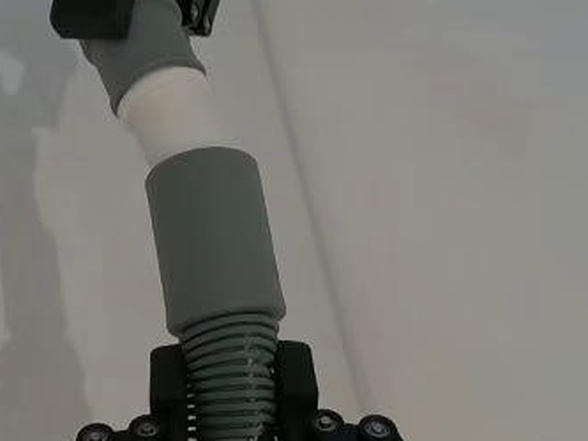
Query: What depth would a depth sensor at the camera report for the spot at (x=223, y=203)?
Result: 173mm
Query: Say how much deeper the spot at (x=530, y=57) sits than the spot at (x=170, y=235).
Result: 333mm
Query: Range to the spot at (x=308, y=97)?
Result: 531mm
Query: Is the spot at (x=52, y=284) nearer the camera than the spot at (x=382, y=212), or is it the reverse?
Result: The spot at (x=52, y=284)
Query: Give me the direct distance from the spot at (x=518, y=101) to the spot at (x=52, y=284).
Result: 356mm
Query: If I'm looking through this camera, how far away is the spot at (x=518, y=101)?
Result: 504mm
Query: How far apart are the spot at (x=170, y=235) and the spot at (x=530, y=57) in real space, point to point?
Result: 398mm
